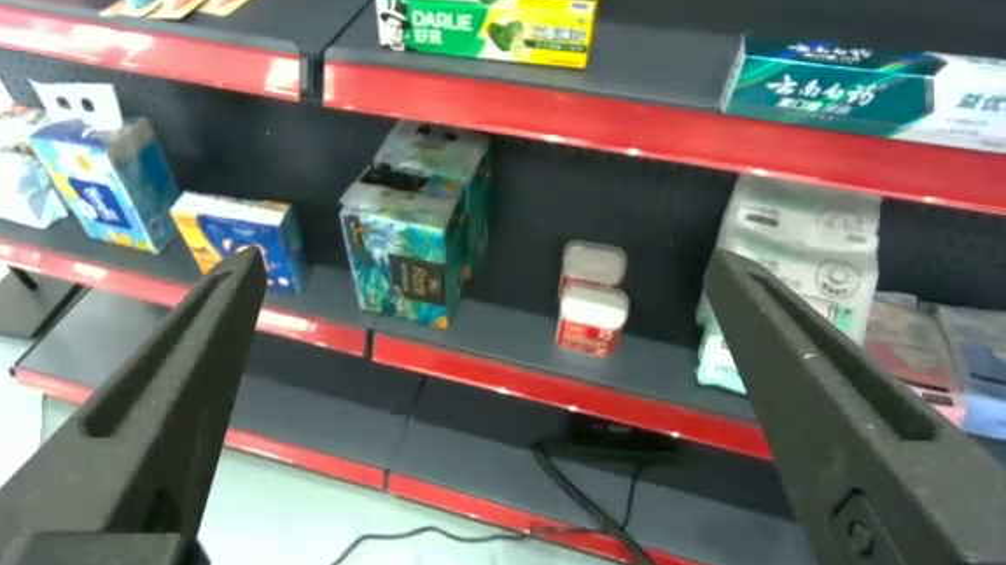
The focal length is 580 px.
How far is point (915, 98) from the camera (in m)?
0.388
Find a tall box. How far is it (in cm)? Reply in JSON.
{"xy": [401, 209], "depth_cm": 67.9}
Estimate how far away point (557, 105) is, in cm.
46.0
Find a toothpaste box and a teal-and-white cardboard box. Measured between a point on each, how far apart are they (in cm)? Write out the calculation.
Toothpaste box: pixel (105, 165), depth ≈ 80.6 cm
Teal-and-white cardboard box: pixel (919, 97), depth ≈ 38.6 cm
Difference in the image plane ≈ 79.7 cm
Depth difference = 80.6 - 38.6 = 42.0 cm
Straight-line distance = √(difference in the image plane² + depth difference²) = √(79.7² + 42.0²) = 90.1 cm
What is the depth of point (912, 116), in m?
0.395
